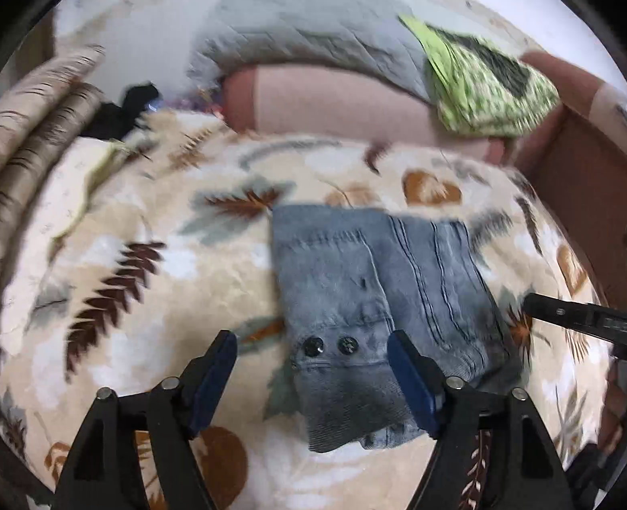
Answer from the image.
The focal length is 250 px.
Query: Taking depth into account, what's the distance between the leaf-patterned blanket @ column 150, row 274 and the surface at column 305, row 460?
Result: 0.231 metres
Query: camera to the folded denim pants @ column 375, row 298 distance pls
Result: 0.179 metres
